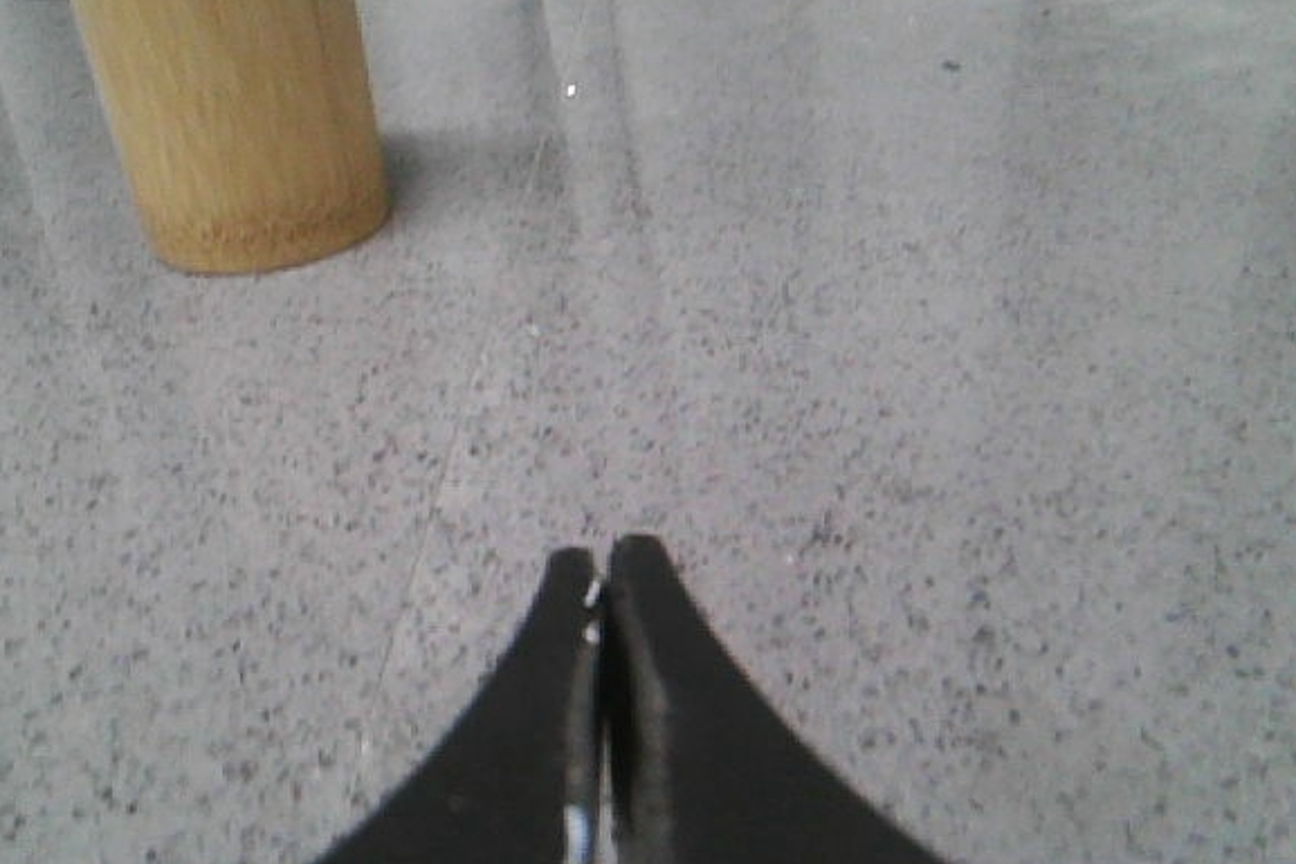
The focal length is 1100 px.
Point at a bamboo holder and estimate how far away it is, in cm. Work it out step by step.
Position in the image: (210, 28)
Endpoints: (87, 52), (355, 3)
Size in the image = sqrt((355 - 87)**2 + (52 - 3)**2) = 272 px
Physical size ~ 7.4 cm
Distance = focal length * physical size / size in the image = 1100 * 7.4 / 272 = 29.9 cm
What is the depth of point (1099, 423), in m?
0.249
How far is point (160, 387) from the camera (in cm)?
28.5
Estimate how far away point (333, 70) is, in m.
0.321
